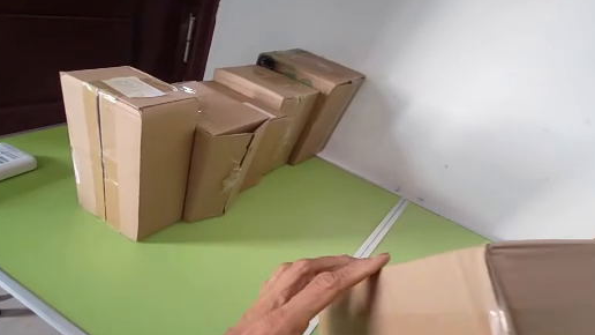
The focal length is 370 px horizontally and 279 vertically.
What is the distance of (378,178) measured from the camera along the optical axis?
0.804 metres

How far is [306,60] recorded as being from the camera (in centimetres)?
69.1

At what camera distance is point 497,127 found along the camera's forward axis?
2.121 ft

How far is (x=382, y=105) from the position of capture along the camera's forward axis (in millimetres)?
730

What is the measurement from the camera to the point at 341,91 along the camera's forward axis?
0.656m

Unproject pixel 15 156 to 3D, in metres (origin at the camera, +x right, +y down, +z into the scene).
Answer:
(-0.403, -0.020, 0.527)

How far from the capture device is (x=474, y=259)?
0.521 feet

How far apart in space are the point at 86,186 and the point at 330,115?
426mm

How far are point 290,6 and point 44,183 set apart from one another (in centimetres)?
59.5

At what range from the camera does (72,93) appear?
1.251ft

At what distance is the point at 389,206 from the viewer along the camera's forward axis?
0.718 meters

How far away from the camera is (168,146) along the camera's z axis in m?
0.403

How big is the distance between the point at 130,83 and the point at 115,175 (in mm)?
137

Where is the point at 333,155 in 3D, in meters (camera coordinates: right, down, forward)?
(0.083, -0.033, 0.837)

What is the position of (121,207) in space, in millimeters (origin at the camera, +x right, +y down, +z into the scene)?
(-218, 67, 453)
